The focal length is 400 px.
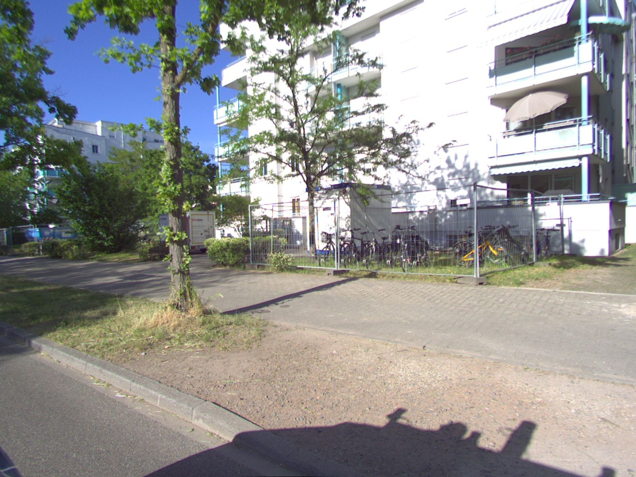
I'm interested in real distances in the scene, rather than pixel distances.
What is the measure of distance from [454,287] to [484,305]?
1.47m

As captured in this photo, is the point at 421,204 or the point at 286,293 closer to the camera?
the point at 286,293

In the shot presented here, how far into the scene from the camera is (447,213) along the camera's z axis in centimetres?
1830

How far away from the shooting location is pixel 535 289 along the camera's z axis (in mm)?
7116

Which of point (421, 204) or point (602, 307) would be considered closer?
point (602, 307)

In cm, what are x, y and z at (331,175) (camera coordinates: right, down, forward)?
(44, -213, 1390)

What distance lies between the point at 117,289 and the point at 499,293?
28.6 feet

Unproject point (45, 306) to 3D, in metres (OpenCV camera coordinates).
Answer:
(-5.55, 1.35, 7.72)

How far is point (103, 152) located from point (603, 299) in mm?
65589

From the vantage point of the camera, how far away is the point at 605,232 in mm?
13792

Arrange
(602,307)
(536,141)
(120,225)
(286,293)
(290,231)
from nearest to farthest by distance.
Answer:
(602,307), (286,293), (536,141), (120,225), (290,231)

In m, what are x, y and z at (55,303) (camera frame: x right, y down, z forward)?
(-5.60, 1.34, 8.09)

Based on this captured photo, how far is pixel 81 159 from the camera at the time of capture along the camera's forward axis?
17.0 m

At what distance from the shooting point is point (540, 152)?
1538cm

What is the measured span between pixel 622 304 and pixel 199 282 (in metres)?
8.46

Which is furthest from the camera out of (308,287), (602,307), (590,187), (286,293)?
(590,187)

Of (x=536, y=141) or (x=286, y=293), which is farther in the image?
(x=536, y=141)

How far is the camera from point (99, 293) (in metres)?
9.26

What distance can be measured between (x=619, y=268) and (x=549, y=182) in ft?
29.4

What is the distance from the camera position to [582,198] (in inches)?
569

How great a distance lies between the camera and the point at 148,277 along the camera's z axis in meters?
11.8

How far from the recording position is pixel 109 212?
20.1 m

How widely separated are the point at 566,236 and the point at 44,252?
28.4m
